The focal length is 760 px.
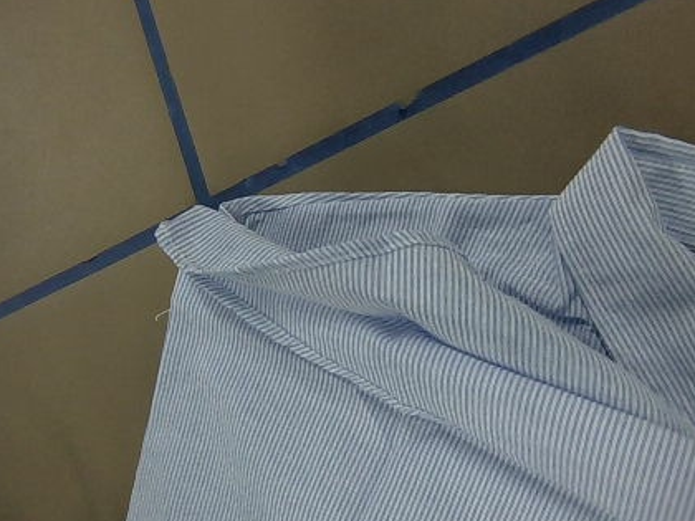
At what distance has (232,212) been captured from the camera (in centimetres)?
39.3

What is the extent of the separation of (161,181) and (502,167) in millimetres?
199

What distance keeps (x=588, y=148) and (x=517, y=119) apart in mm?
34

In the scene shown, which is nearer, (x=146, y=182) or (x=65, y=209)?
(x=146, y=182)

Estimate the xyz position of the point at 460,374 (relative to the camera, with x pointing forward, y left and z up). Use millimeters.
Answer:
(323, -48, -48)

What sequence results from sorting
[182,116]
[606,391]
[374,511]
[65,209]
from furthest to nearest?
1. [65,209]
2. [182,116]
3. [374,511]
4. [606,391]

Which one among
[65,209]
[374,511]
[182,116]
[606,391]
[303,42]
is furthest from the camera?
[65,209]

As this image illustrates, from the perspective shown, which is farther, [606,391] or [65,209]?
[65,209]

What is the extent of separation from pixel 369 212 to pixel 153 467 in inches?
7.54

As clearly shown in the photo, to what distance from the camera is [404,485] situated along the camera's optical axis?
13.81 inches

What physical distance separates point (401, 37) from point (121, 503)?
1.023 feet

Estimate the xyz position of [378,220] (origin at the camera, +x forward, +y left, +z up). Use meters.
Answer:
(0.366, -0.015, 0.019)

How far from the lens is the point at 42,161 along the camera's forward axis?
0.486 meters

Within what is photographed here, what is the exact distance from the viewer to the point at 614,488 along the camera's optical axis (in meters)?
0.295

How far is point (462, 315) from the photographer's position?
31.2cm

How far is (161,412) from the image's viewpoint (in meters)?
0.421

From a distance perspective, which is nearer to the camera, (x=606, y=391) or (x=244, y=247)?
(x=606, y=391)

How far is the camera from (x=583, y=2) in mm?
327

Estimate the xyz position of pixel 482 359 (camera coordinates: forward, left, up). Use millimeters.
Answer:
(322, -57, -42)

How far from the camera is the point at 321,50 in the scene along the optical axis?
0.387 metres

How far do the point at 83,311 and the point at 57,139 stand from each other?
11.0cm

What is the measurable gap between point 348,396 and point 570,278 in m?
0.119

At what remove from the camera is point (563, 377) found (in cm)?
30.2
